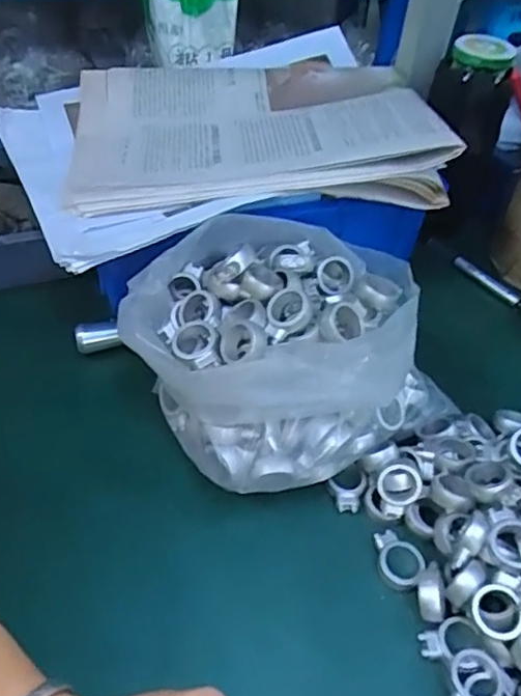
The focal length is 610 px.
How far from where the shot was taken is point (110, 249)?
1.279ft

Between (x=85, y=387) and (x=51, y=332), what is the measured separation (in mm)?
79

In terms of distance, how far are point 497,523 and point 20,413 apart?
1.031ft

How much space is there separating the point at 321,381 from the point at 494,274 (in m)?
0.296

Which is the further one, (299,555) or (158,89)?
(158,89)

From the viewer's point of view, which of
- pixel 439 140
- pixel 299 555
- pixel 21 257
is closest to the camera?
pixel 299 555

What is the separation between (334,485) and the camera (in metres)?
0.383

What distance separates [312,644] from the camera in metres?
0.340

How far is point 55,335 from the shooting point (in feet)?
1.624

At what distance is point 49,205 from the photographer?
0.432 metres

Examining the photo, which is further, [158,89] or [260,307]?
[158,89]

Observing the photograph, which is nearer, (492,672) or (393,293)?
(492,672)

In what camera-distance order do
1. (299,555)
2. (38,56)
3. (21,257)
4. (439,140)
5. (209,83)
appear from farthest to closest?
(38,56), (209,83), (21,257), (439,140), (299,555)

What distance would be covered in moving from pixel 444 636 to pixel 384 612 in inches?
1.28

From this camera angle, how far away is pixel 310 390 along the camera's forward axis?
324mm

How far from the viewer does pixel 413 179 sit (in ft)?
1.412

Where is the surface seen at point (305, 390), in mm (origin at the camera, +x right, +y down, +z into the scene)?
(24, 22, 324)

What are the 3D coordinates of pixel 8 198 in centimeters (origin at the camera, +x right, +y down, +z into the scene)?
(-19.9, -11.8, 47.5)

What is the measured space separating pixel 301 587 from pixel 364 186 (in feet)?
0.885

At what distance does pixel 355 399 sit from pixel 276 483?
71mm

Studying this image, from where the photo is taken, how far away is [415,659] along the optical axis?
0.327 metres

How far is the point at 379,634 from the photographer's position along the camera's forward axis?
33.7 cm

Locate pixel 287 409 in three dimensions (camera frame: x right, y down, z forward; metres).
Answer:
(0.014, 0.033, 0.329)
